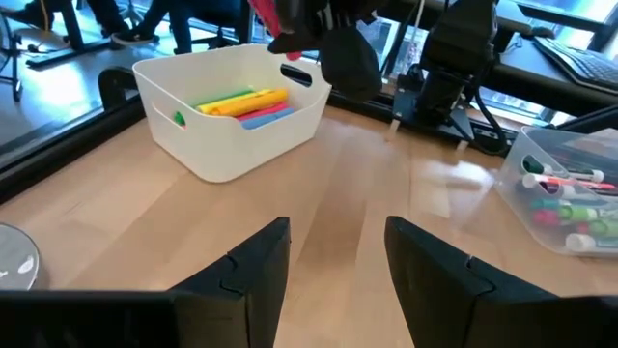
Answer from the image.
- the table at (386, 184) depth value: 14.6 inches.
- the spot at (498, 95)–the spot at (370, 159) distance: 19.0 inches.
- spatial distance the table at (386, 184) to the spot at (43, 181): 13.5 inches.
- extra depth of the spot at (487, 143) over the spot at (43, 181): 7.8 inches.
